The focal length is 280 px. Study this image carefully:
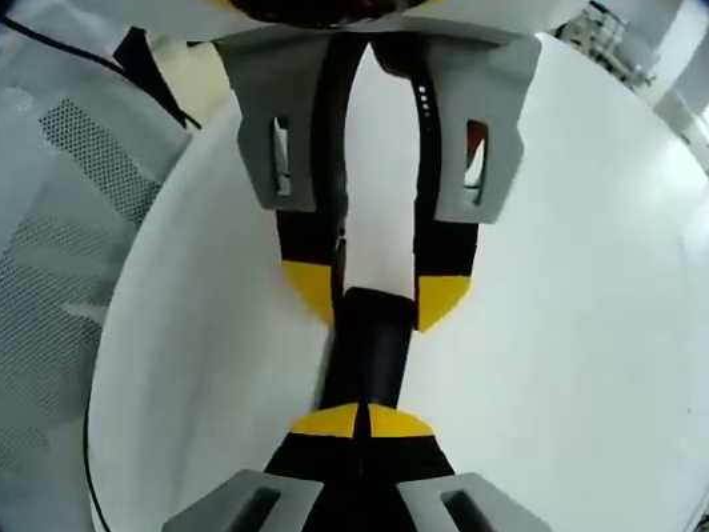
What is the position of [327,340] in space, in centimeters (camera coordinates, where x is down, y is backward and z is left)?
(4.0, -14.8, 1.5)

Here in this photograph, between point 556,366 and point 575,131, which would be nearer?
point 556,366

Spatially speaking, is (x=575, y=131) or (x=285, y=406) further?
(x=575, y=131)

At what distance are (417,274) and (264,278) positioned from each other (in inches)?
3.67

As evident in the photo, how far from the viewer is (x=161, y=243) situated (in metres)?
0.167

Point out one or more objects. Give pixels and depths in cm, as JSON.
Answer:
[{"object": "remote", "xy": [368, 346], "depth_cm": 13.2}]

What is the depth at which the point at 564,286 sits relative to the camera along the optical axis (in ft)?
0.519

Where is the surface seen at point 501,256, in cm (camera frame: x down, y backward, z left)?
(-0.6, -16.5, -9.5)

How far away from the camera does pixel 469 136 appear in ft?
0.241

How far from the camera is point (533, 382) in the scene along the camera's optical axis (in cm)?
13.8

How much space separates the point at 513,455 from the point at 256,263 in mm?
199

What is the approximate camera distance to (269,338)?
0.148m

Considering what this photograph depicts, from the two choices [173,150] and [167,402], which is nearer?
[167,402]

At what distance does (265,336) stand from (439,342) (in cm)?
9.6

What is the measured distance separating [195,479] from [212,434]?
0.040 meters

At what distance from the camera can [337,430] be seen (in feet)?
0.267

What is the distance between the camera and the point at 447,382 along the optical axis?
14.0 cm

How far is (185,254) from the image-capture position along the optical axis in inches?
6.45
